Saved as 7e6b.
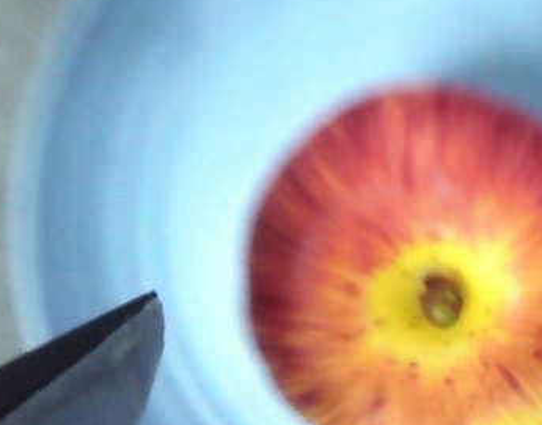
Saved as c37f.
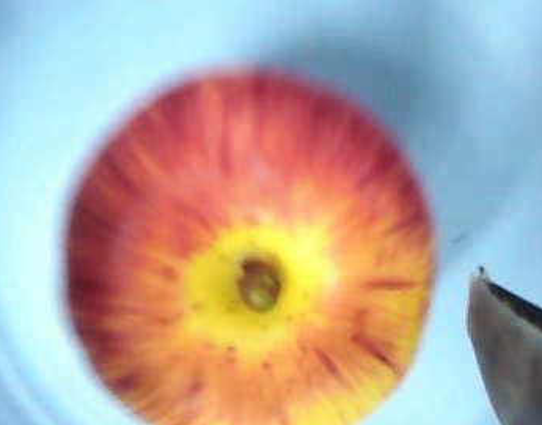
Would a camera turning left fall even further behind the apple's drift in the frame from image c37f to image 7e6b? yes
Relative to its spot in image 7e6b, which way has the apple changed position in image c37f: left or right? left
